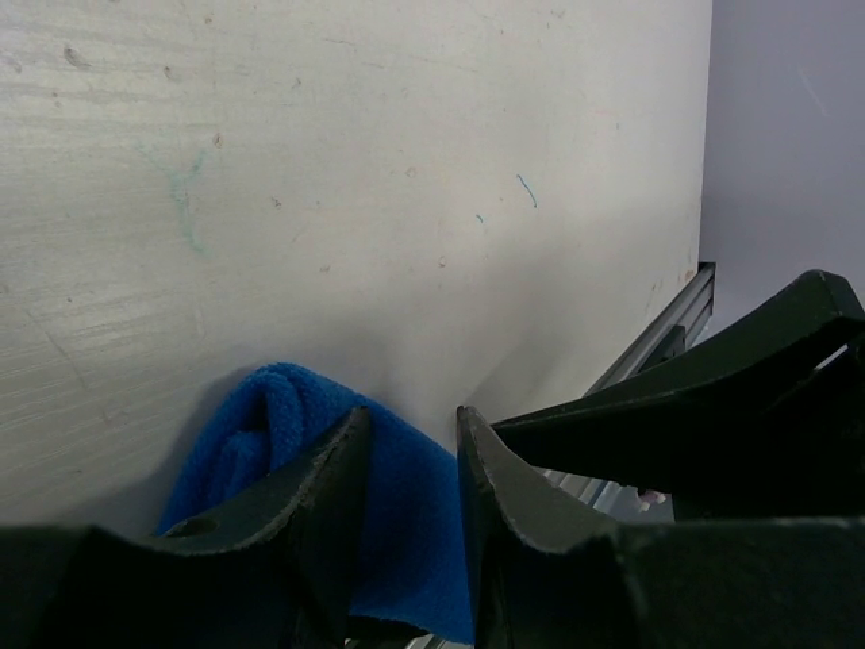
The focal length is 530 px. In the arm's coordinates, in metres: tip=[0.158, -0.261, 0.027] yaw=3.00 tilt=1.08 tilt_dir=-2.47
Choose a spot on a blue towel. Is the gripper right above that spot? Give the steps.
Blue towel: pixel (412, 580)
Going straight down, the gripper lands at: (392, 410)
Error right in the image ≈ -0.005 m, after correcting for the viewing angle (in raw pixels, the point is right of the landing spot)
Error up in the image ≈ -0.046 m
Image right, in the arm's axes = (cos(yaw), sin(yaw)) = (cos(3.00), sin(3.00)) = (-0.990, 0.141)
Image up, in the arm's axes = (-sin(yaw), cos(yaw)) = (-0.141, -0.990)
Move = error right × image right + error up × image up = -0.005 × (-0.990, 0.141) + (-0.046) × (-0.141, -0.990) = (0.011, 0.045) m
Goal = tip + move = (0.158, -0.261) + (0.011, 0.045) = (0.169, -0.216) m
Length of the move = √(0.011² + 0.045²) = 0.046 m
Lined up (within 0.02 m)? 0.046 ≥ 0.02, so no
